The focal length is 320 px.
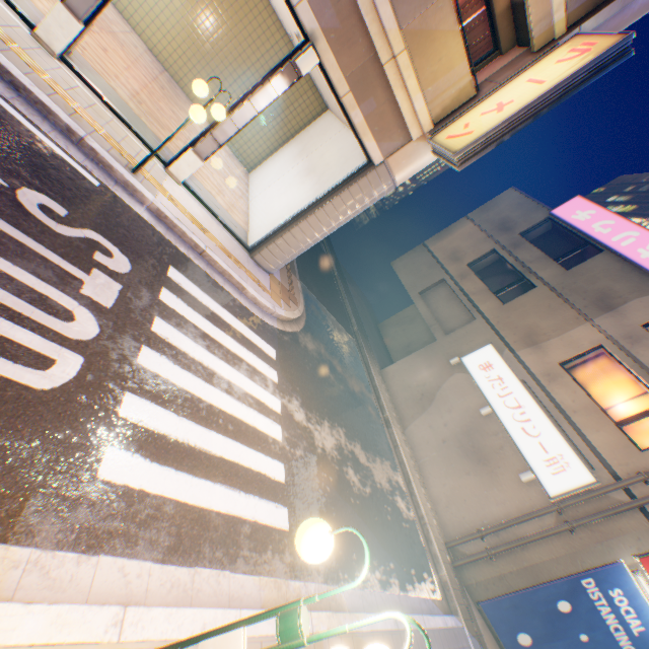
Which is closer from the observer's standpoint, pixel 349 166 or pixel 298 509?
pixel 298 509

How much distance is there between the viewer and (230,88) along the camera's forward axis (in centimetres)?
1279

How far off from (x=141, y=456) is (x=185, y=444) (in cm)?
66

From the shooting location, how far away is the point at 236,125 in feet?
24.1

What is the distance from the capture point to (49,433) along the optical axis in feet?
10.2

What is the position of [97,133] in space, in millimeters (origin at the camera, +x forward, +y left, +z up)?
(6086, 4251, 3585)

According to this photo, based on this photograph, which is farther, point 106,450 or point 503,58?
point 503,58

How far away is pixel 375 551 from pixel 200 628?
522 centimetres

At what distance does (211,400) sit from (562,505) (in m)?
11.3

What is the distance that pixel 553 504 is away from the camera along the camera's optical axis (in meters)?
10.2

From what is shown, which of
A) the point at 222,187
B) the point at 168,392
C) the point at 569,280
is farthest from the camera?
the point at 569,280

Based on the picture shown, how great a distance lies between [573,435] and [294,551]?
35.9 ft

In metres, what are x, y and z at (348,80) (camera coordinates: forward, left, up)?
(7.12, -0.52, 5.35)

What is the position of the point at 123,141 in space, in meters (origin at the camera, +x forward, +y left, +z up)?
(6.73, 4.17, 3.80)

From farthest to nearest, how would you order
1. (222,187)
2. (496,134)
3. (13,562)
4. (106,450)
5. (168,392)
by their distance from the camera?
(222,187) → (496,134) → (168,392) → (106,450) → (13,562)

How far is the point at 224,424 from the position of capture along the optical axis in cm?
524

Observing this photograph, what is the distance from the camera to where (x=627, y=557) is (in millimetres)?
9297

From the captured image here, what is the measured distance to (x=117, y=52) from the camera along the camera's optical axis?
9.01m

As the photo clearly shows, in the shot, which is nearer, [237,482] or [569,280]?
[237,482]

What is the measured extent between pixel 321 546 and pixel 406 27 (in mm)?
8800

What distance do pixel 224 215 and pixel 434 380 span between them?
1153 centimetres

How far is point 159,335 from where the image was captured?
16.5 feet

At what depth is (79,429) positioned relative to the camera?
336 cm
